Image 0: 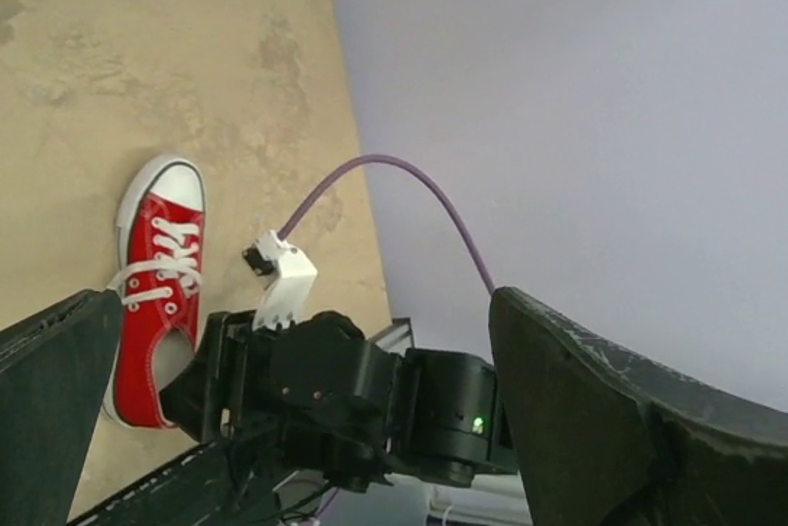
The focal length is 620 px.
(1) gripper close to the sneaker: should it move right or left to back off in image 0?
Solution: Right.
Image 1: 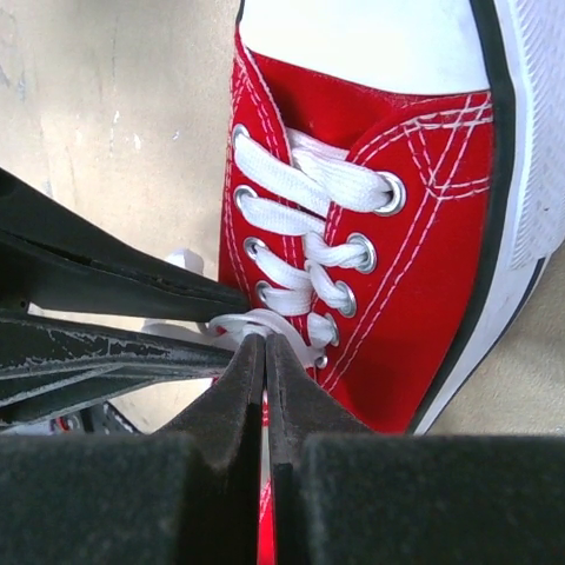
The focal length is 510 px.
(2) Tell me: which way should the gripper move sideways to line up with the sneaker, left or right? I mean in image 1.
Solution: Right.
